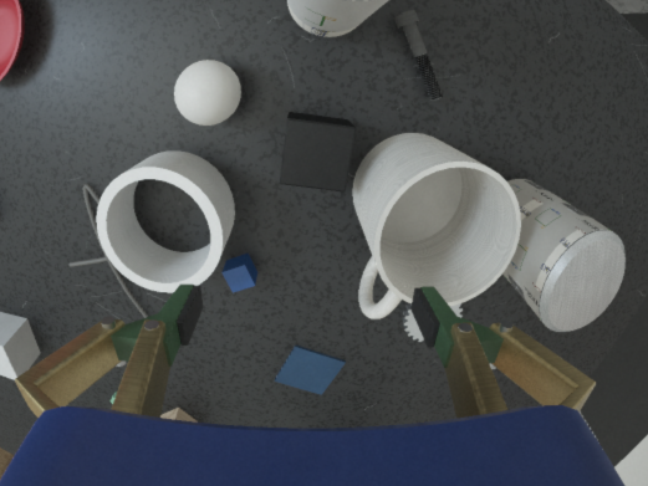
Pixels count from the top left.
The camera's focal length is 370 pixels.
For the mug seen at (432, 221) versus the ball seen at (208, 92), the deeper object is the mug.
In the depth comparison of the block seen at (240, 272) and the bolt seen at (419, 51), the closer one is the bolt.
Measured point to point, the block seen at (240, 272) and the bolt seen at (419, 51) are 20 cm apart.
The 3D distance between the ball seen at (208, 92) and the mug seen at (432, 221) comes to 19 cm.
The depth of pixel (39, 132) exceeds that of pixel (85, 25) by 3 cm.
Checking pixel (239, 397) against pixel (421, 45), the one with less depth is pixel (421, 45).
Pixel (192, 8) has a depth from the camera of 20 cm.
